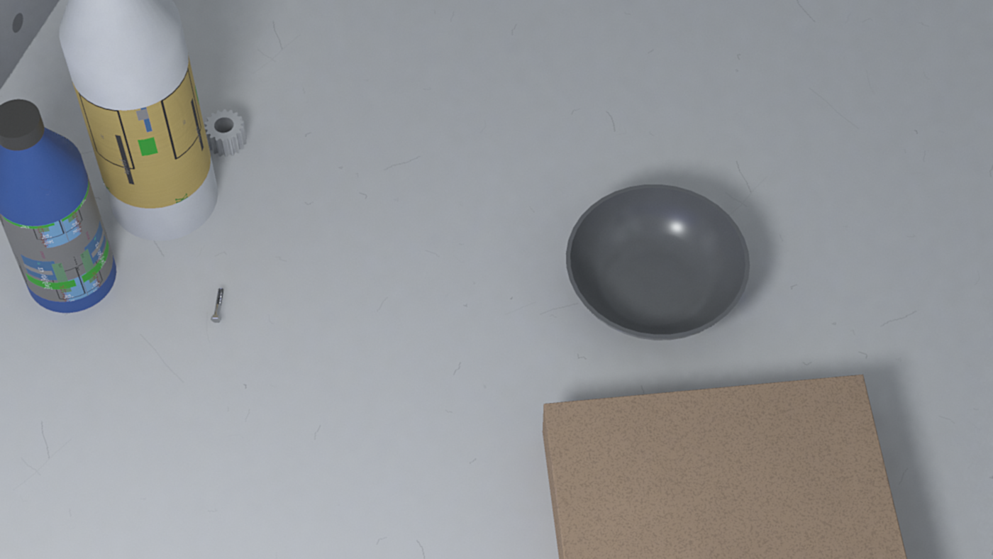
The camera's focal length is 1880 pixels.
camera to the spot at (115, 396) distance pls
Answer in m. Tell me briefly.
Roughly 1.25 m.
Measure the gear located at (225, 133) to the bottle located at (51, 213), straight line. Answer in m. Tell me briefly.
About 0.19 m, straight-line.
what is distance of the bolt located at (218, 306) to the camera
Answer in m. Tell me briefly.
Around 1.28 m.
Need depth of the spot at (386, 421) from the camera. Answer in m. Tell me briefly.
1.24 m from the camera.
does the spot at (474, 467) exceed 0.55 m in distance from the camera
Yes or no?
yes
Let me know the depth of the bottle located at (51, 213). Answer in m. Tell me briefly.
Maybe 1.19 m.
What's the distance to the bowl located at (657, 262) from the camera position, in m? Tell me briefly.
1.30 m from the camera.
Depth estimate for the gear located at (225, 133), please. Answer in m. Answer in a sentence.
The depth is 1.34 m.
